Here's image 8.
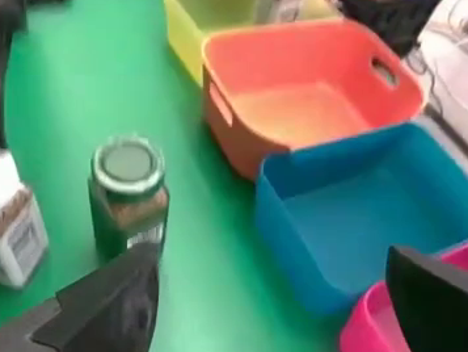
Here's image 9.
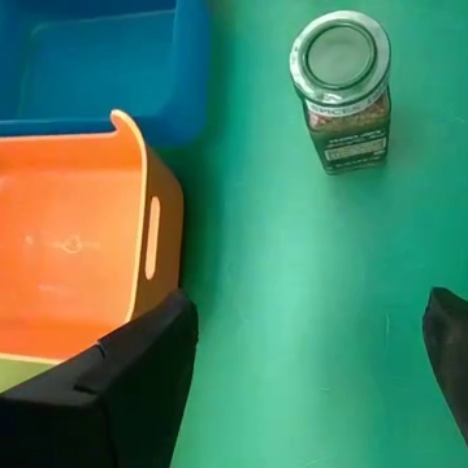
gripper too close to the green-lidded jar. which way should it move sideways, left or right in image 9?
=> left
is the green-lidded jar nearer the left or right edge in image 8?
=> left
